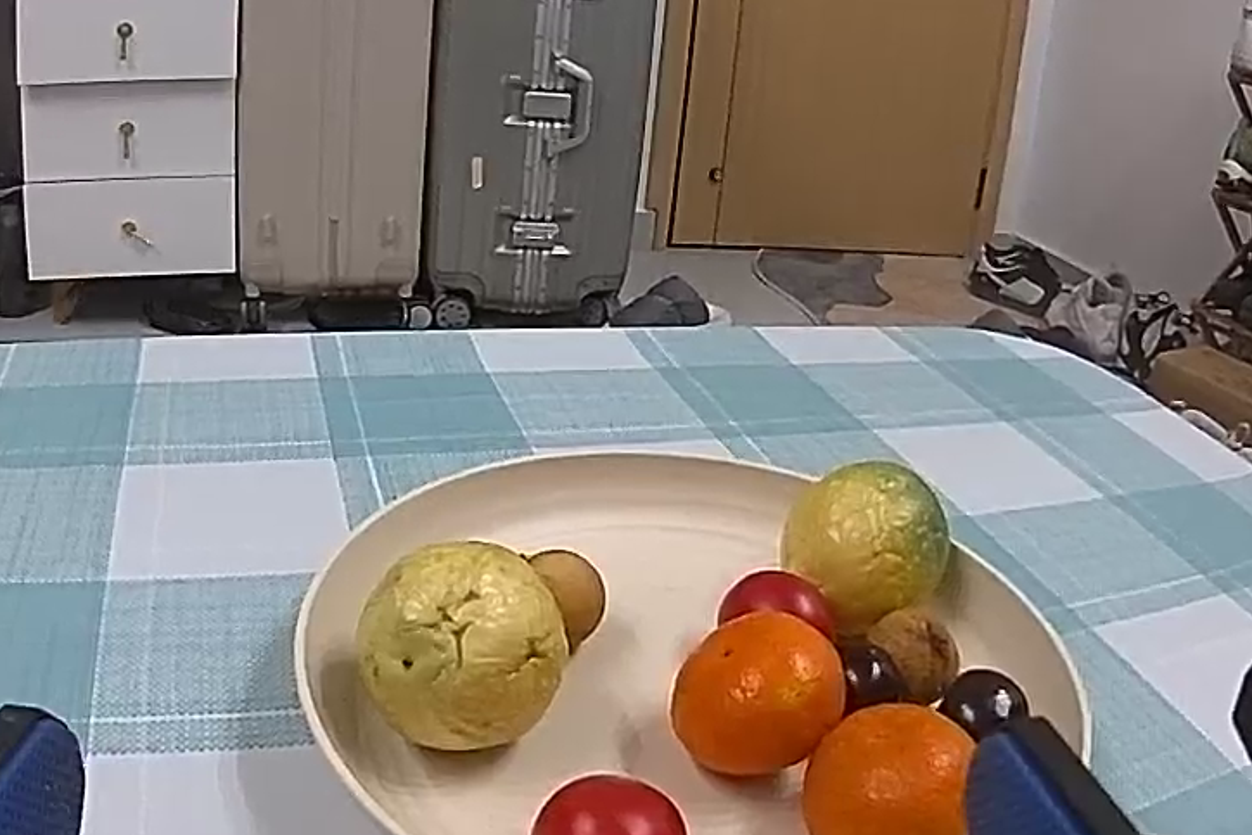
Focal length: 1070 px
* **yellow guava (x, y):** [462, 645]
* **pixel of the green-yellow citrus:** [868, 541]
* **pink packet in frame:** 0.
